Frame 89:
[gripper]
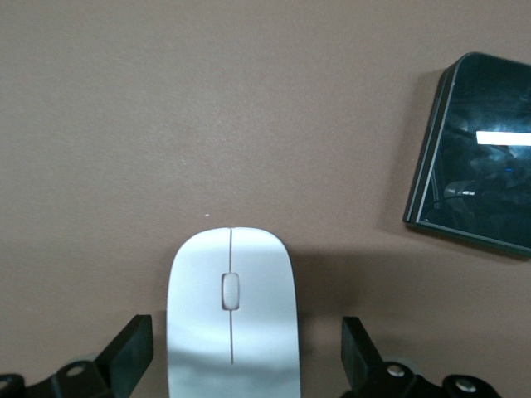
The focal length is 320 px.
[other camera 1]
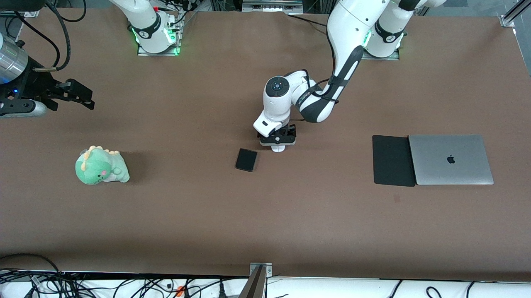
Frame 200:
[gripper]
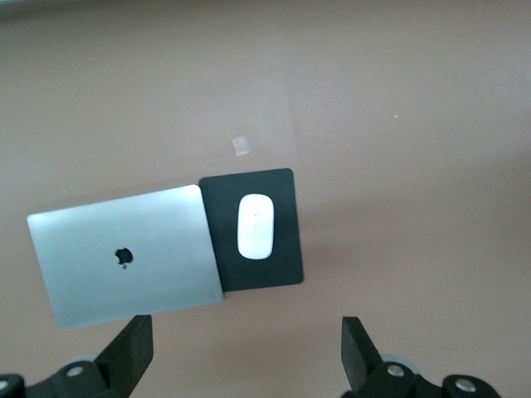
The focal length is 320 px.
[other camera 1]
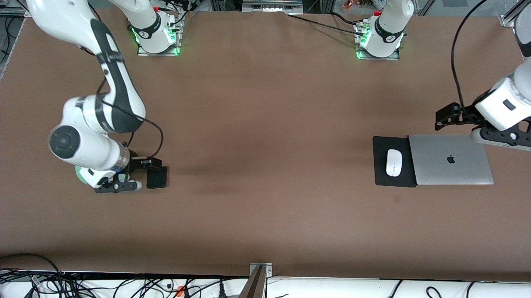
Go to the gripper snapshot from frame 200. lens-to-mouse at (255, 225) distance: 55.1 cm
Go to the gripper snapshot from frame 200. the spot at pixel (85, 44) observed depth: 52.0 cm
